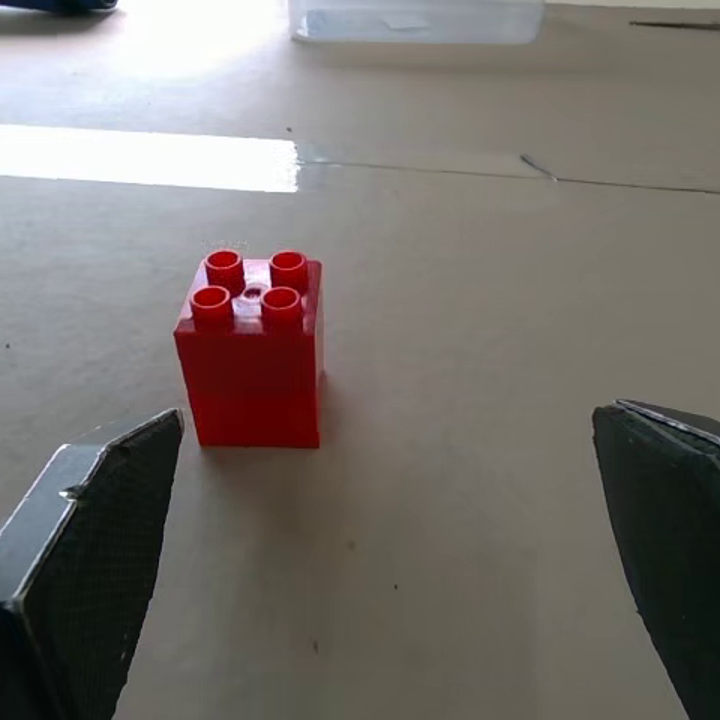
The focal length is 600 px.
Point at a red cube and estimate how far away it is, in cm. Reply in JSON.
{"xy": [251, 353], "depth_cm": 13.6}
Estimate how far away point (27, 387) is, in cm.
16.6
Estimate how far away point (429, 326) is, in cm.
18.5
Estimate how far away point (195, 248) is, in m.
0.222
